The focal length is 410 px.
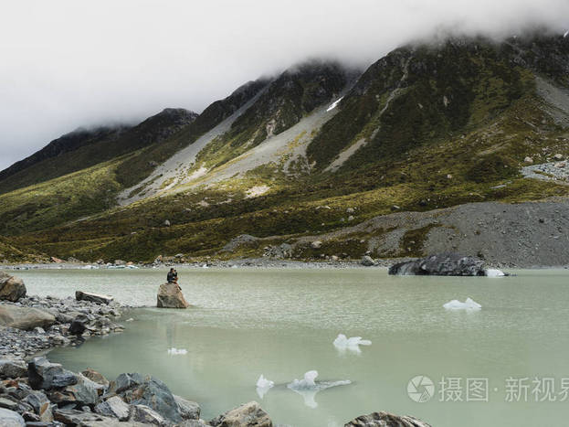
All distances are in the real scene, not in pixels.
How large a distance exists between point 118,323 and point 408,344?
2040cm

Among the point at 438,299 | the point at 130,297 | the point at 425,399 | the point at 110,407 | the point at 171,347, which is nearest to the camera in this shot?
the point at 110,407

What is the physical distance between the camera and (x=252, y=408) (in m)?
10.6

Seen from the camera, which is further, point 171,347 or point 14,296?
point 14,296

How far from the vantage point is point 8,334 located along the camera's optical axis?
22558 millimetres

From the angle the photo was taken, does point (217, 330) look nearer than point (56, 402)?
No

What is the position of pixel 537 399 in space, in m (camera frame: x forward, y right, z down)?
(12.86, 8.03, 5.90)

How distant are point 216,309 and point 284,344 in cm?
1585

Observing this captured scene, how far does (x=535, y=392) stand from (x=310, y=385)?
7.41m

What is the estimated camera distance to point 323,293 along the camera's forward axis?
45780 millimetres

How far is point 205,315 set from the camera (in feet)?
106

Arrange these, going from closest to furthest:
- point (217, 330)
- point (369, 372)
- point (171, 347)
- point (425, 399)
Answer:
point (425, 399) < point (369, 372) < point (171, 347) < point (217, 330)

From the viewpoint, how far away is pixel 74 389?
11.0 metres

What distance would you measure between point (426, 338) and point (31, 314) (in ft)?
77.5

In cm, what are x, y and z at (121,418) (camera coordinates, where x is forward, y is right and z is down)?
(994, -396, 497)

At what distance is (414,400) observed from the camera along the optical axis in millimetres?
12941

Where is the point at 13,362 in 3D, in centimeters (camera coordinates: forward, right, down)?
(1308, -861, 475)

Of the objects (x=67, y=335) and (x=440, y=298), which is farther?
(x=440, y=298)

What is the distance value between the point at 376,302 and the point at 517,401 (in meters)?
25.5

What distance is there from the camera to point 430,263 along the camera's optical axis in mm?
76833

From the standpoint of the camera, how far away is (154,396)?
11.3m

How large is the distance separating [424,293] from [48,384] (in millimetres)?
41047

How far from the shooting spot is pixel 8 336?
72.7 ft
